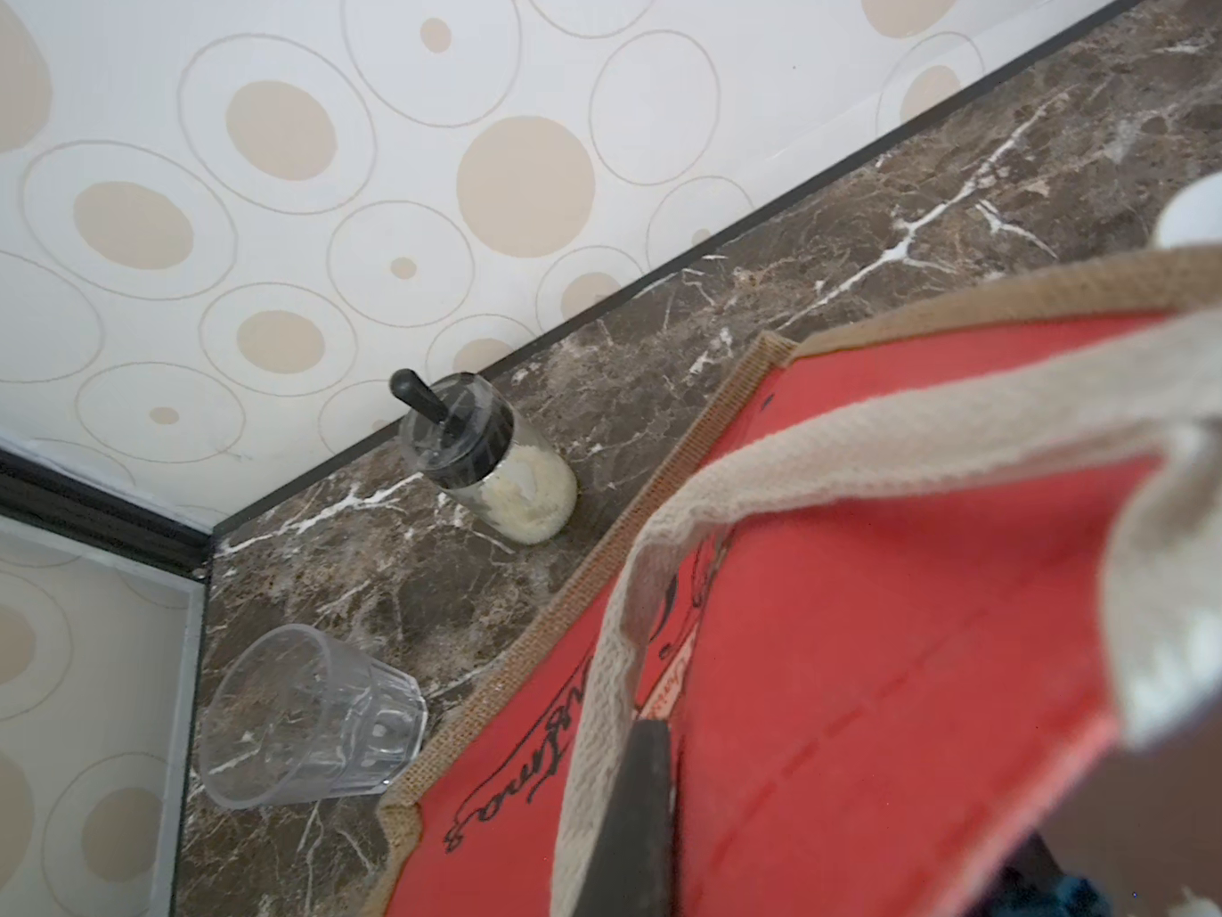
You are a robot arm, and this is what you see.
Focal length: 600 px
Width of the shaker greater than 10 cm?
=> No
